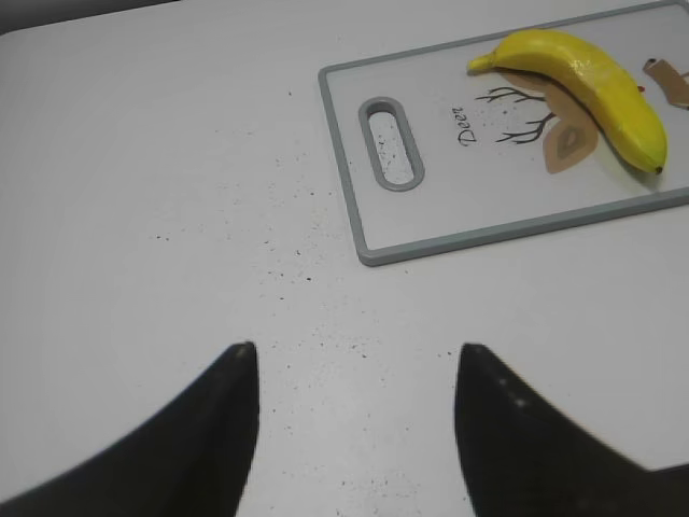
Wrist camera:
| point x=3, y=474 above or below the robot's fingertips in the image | below |
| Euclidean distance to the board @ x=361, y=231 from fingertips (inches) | 11 |
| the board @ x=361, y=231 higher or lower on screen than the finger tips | higher |
